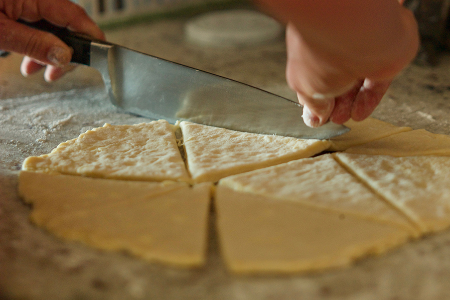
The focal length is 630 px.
<question>Nearer to camera: the triangular dough wedge at (x=294, y=235), or the chef's knife?</question>
<answer>That's the triangular dough wedge.</answer>
<question>What would you say the width of the chef's knife is?</question>
<answer>Best guess: 4.9 centimetres.</answer>
